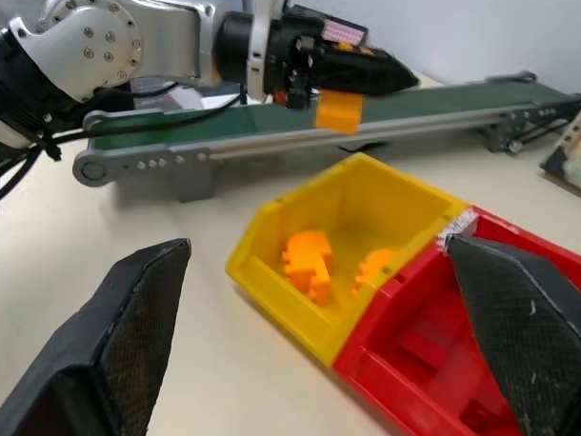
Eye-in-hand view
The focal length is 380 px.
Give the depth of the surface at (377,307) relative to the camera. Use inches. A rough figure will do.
9in
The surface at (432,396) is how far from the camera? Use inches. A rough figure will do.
10in
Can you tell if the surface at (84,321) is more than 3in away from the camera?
no
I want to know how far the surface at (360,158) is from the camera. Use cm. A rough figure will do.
36cm
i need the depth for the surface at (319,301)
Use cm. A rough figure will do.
31cm
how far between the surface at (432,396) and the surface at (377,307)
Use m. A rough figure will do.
0.08m
